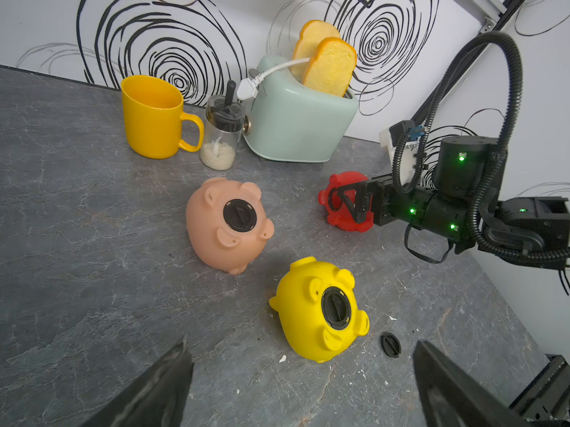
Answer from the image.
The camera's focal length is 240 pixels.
3D dist pixel x=379, y=104 to pixel x=445, y=152:
0.56 metres
pixel x=79, y=208 camera range:
0.34 metres
further back: pixel x=439, y=405 or pixel x=102, y=231:
pixel x=102, y=231
